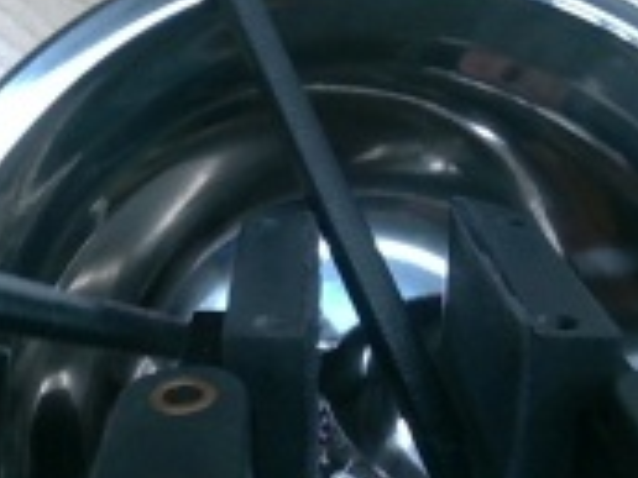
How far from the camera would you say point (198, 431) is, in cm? approx. 6.6 centimetres
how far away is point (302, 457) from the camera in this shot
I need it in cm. approx. 7.9 centimetres
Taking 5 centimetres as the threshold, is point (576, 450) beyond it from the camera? yes
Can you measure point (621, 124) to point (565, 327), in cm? approx. 6.2 centimetres
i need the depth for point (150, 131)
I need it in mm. approx. 119 millimetres
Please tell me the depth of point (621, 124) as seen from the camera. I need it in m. approx. 0.127 metres
